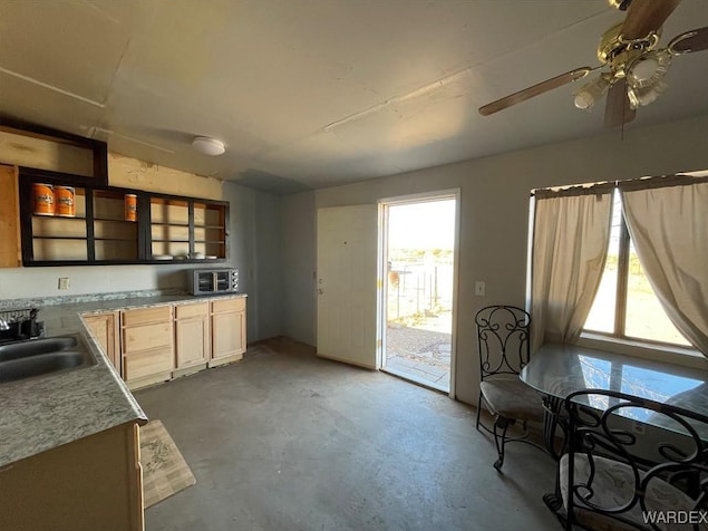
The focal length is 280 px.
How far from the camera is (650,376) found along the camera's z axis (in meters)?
1.67

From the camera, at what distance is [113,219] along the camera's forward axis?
3090 millimetres

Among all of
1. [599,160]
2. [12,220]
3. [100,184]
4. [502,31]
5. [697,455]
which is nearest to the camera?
[697,455]

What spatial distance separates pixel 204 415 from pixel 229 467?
0.77 meters

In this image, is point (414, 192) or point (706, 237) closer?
point (706, 237)

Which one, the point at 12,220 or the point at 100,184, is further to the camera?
the point at 100,184

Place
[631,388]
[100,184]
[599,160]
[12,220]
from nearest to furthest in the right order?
[631,388] → [599,160] → [12,220] → [100,184]

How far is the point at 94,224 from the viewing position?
9.72 feet

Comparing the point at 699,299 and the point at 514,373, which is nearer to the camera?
the point at 699,299

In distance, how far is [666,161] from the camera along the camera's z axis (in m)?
1.82

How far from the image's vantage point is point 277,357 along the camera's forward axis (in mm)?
3910

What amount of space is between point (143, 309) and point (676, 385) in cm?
415

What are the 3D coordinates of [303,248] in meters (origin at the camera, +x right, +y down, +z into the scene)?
(-0.78, -0.27, 4.44)

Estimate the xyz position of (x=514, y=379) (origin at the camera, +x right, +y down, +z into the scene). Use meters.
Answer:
(1.29, 0.92, 2.29)

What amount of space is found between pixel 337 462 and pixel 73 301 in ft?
10.1

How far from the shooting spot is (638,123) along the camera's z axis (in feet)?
6.03

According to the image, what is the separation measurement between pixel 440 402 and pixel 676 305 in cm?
190

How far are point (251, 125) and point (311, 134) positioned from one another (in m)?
0.49

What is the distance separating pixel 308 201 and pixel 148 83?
255 centimetres

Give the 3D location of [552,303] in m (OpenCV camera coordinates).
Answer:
(1.59, 0.31, 2.27)

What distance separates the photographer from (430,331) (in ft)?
17.0

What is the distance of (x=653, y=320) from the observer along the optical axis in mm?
1994

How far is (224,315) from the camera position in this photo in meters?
3.61
